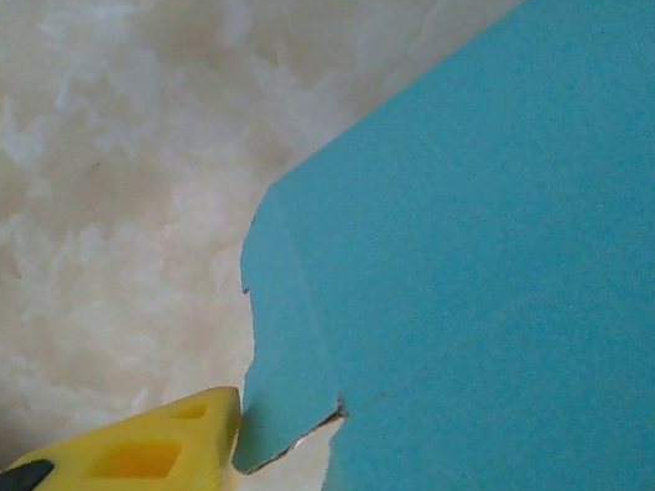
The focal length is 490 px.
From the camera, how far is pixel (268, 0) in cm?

22.3 cm

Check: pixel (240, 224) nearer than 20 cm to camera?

No

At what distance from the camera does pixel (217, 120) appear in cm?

23.2 cm

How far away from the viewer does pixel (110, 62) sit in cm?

23.4 cm

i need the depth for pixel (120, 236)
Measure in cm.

24.4 cm

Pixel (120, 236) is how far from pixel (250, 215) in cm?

7.0 cm

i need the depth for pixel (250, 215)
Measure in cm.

23.5 cm

